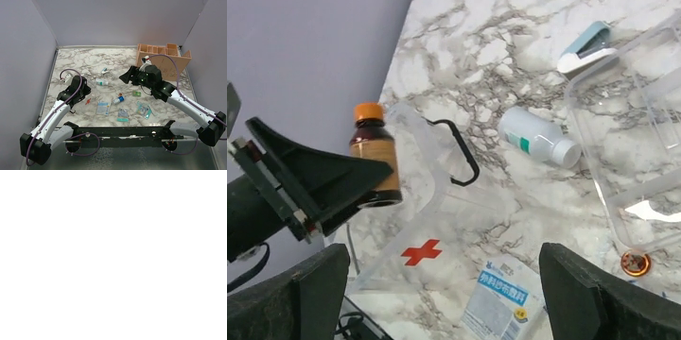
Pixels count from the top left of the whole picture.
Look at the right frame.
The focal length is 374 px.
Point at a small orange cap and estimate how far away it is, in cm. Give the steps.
Location: (636, 263)
Opposite edges: (636, 253), (636, 277)
Apparent size = 277 - 253 = 24 px
Real size ≈ 2.2 cm
Distance from the camera = focal length · real size / apparent size = 374 · 2.2 / 24 = 34.3 cm
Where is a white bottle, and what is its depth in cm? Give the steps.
Location: (534, 140)
Opposite edges: (503, 116), (577, 161)
Apparent size = √((577 - 503)² + (161 - 116)²) = 87 px
Real size ≈ 10.3 cm
Distance from the camera = focal length · real size / apparent size = 374 · 10.3 / 87 = 44.3 cm
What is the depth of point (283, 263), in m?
0.73
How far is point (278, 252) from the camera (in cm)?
71.9
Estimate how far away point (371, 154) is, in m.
0.34
